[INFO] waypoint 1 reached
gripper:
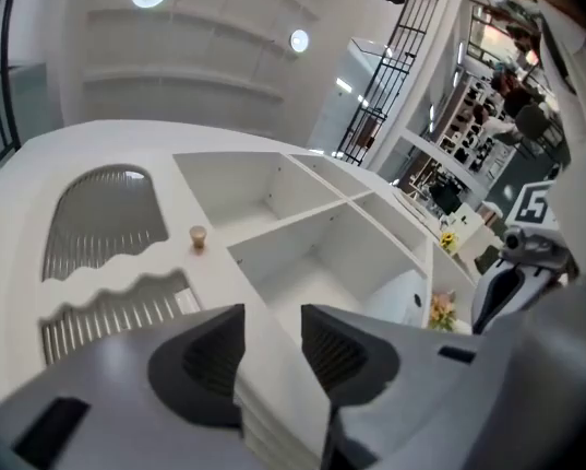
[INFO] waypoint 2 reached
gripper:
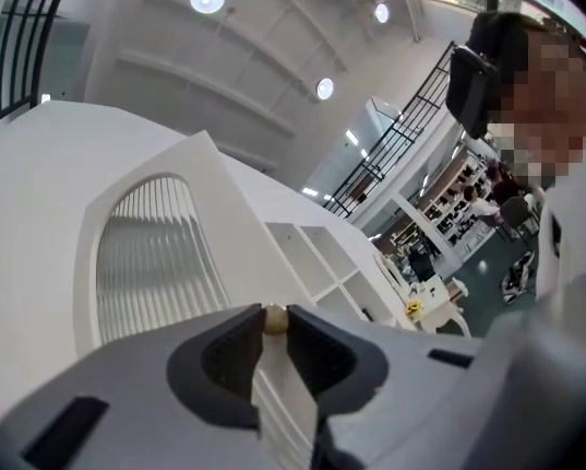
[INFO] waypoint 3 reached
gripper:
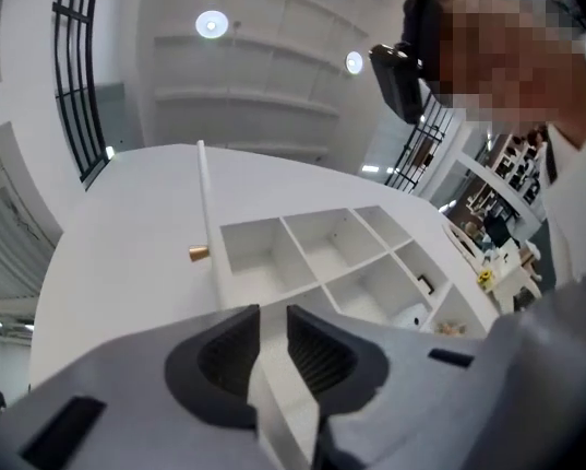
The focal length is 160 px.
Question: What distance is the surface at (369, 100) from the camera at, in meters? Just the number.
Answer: 3.76

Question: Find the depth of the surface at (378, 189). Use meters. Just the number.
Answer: 1.91

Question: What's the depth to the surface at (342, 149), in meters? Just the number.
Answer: 5.23

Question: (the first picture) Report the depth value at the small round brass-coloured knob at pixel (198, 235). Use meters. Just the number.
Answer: 0.17

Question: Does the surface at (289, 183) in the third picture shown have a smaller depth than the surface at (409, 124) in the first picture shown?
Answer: yes

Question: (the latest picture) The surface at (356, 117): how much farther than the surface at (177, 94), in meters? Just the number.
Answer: 2.04

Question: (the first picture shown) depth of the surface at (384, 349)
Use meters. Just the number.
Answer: 0.06

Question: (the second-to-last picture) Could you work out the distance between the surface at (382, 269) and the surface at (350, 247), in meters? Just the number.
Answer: 0.60

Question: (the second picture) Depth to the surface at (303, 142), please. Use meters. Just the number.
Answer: 5.09

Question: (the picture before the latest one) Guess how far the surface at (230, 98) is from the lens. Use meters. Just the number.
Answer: 3.07

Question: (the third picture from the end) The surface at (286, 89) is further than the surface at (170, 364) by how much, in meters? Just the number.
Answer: 3.84

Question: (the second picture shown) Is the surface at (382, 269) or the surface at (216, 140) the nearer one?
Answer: surface at (382, 269)

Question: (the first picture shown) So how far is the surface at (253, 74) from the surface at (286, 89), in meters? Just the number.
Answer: 1.15

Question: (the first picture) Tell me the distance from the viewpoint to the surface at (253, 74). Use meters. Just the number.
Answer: 3.11

